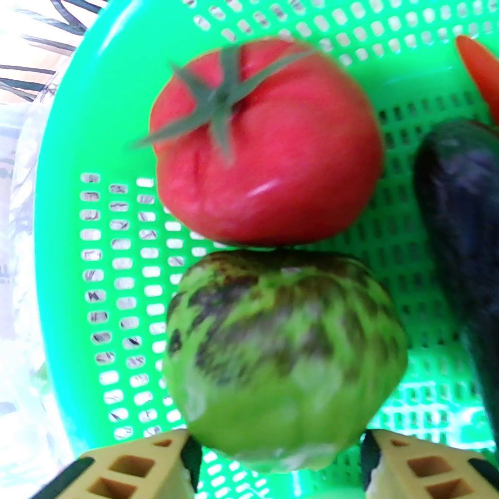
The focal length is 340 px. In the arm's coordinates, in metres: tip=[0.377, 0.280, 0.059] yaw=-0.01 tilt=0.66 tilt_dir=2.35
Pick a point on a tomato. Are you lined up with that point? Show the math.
Tomato: pixel (313, 136)
Going straight down, the gripper lands at: (291, 422)
Error right in the picture ≈ 0.007 m
Error up in the picture ≈ 0.080 m
Picture right, in the arm's axes = (cos(yaw), sin(yaw)) = (cos(-0.01), sin(-0.01)) = (1.000, -0.010)
Picture up, in the arm's axes = (-sin(yaw), cos(yaw)) = (0.010, 1.000)
Move = error right · picture right + error up · picture up = 0.007 · (1.000, -0.010) + 0.080 · (0.010, 1.000) = (0.008, 0.080) m
Goal = tip + move = (0.377, 0.280) + (0.008, 0.080) = (0.385, 0.360) m
Length of the move = √(0.008² + 0.080²) = 0.080 m
Lined up (within 0.02 m)? 0.080 ≥ 0.02, so no
